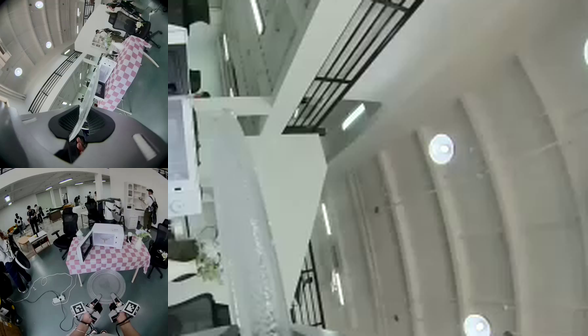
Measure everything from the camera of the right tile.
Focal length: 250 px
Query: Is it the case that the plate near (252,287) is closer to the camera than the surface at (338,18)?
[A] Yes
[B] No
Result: A
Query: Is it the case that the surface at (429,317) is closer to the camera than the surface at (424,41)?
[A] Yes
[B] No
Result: B
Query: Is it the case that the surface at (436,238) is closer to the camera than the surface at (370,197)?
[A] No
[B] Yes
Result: B
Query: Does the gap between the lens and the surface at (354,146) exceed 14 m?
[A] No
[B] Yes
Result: A
